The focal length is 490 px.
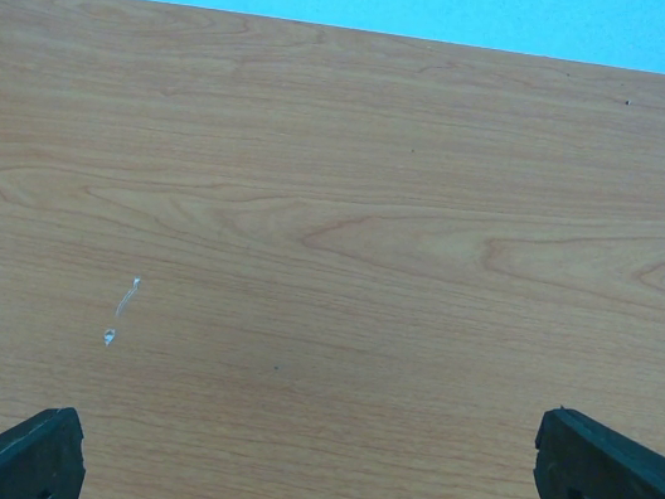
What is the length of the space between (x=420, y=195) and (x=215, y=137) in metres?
0.136

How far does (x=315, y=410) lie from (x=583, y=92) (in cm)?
31.4

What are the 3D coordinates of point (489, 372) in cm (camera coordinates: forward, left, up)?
(25.1, -7.9, -6.2)

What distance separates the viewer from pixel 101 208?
0.280 metres

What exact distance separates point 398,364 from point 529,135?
19.9 cm

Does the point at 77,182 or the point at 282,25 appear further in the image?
the point at 282,25

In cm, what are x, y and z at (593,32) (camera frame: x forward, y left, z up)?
(38.1, -19.5, 16.3)

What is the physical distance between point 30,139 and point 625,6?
418 millimetres

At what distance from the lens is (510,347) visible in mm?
261

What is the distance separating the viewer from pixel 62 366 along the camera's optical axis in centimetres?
22.9

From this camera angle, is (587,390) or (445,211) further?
(445,211)

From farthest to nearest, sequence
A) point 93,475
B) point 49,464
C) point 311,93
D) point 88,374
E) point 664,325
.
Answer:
point 311,93, point 664,325, point 88,374, point 93,475, point 49,464

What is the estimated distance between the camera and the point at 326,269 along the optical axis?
0.900ft

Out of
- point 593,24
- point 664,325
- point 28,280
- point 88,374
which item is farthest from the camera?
point 593,24

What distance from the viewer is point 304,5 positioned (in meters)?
0.387

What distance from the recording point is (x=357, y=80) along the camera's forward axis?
1.191 ft

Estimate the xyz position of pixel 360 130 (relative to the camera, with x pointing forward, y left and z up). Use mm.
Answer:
(336, -19, 80)

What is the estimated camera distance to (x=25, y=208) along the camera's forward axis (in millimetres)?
275

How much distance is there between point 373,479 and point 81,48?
0.351m

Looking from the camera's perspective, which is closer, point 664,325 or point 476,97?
point 664,325

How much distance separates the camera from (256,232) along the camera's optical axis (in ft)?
0.928

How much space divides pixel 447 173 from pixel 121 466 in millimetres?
248

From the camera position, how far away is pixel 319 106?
0.344 meters
